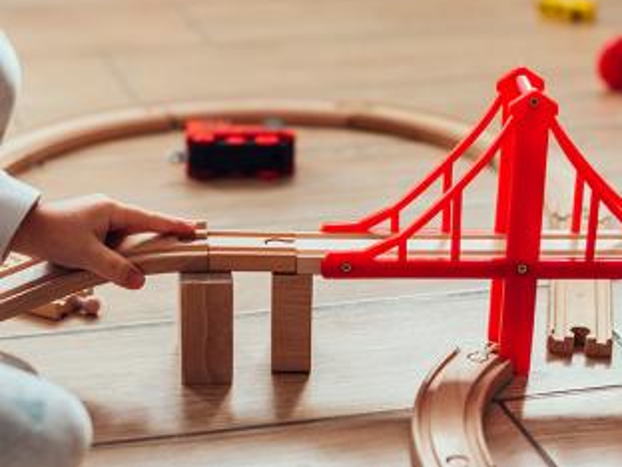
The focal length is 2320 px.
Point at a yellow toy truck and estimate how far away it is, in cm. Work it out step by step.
Pixel: (567, 6)
Endpoints: (539, 0), (597, 12)
Size in the image = √((597 − 539)² + (12 − 0)²) = 59 px
True size ≈ 7.1 cm
Depth = focal length × true size ÷ size in the image = 2320 × 7.1 ÷ 59 = 279.2 cm
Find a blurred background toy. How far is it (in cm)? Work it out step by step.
Pixel: (238, 150)
Endpoints: (186, 148), (294, 154)
Size in the image = √((294 − 186)² + (154 − 148)²) = 108 px
True size ≈ 9.7 cm
Depth = focal length × true size ÷ size in the image = 2320 × 9.7 ÷ 108 = 208.4 cm
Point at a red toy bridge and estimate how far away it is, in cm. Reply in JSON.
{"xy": [513, 224], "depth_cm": 163.7}
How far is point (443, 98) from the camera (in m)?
2.418
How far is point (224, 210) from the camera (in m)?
2.015
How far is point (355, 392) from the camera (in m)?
1.663
